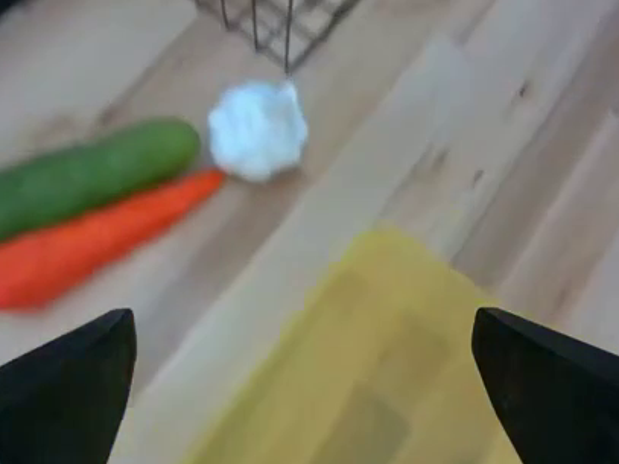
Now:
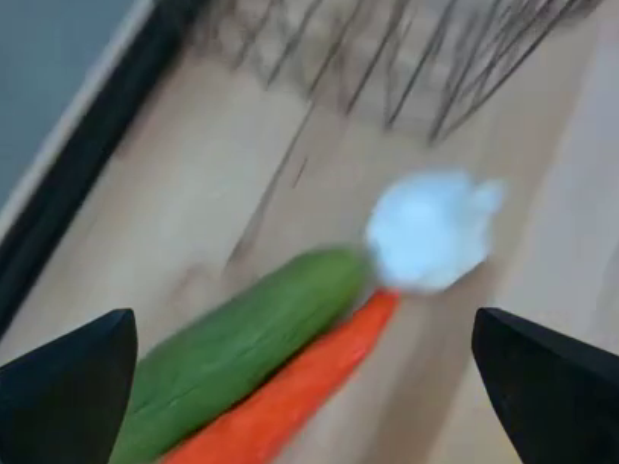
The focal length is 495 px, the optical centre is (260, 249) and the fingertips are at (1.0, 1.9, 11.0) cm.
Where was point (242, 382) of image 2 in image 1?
[72, 206]
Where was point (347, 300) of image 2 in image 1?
[180, 165]
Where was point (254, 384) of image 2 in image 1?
[82, 209]
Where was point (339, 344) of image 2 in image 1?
[164, 198]
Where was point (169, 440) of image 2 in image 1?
out of view
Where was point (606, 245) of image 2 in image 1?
[390, 182]
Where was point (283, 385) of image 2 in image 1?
[107, 217]
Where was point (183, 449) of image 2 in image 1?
[4, 248]
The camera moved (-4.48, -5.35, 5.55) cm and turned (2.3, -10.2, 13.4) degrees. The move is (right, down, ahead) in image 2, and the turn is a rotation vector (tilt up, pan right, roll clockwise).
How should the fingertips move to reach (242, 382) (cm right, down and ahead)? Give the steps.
In image 1: (72, 206)
Lens distortion: small
Corrected for the turn = (72, 206) rotated by (-2.3, 10.2, -13.4) degrees = (165, 260)
Shift in y = 260 - 382 = -122 px
Pixels from centre = 260 - 249 = 11 px
Depth = (focal length * move down - pixels from centre * move ahead) / shift = (495 * (-5.35) - 11 * 5.55) / (-122) = (-2648.25 - 61.05) / (-122) = -2709.3 / (-122) = 22.2 cm
Right of the camera = (x - centre x) * depth / focal length = (242 - 260) * 22.2 / 495 = -0.8 cm
Down from the camera = (y - centre y) * depth / focal length = (382 - 249) * 22.2 / 495 = 6.0 cm
Offset = (right, down, depth) - fingertips = (-0.8, 6.0, 22.2) - (1.0, 1.9, 11.0) = (-1.8, 4.1, 11.2) cm
Between the fingers? no
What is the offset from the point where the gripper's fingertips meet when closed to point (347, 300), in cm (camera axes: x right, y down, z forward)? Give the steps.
In image 1: (180, 165)
Lens distortion: small
Corrected for the turn = (180, 165) rotated by (-2.3, 10.2, -13.4) degrees = (254, 197)
Shift in y = 197 - 300 = -103 px
Pixels from centre = 197 - 249 = -52 px
Depth = (focal length * move down - pixels from centre * move ahead) / shift = (495 * (-5.35) - (-52) * 5.55) / (-103) = (-2648.25 - (-288.6)) / (-103) = -2359.65 / (-103) = 22.9 cm
Right of the camera = (x - centre x) * depth / focal length = (347 - 260) * 22.9 / 495 = 4.0 cm
Down from the camera = (y - centre y) * depth / focal length = (300 - 249) * 22.9 / 495 = 2.4 cm
Offset = (right, down, depth) - fingertips = (4.0, 2.4, 22.9) - (1.0, 1.9, 11.0) = (3.0, 0.5, 11.9) cm
Between the fingers? no
